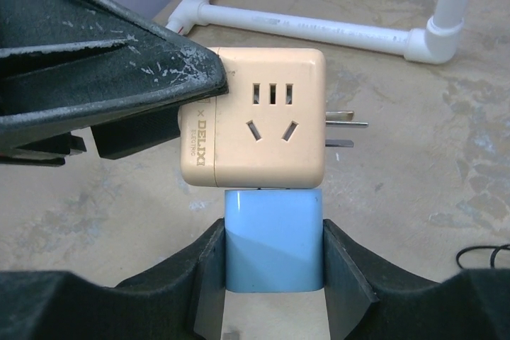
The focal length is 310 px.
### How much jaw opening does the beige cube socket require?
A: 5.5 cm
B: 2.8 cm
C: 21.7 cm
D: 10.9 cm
A

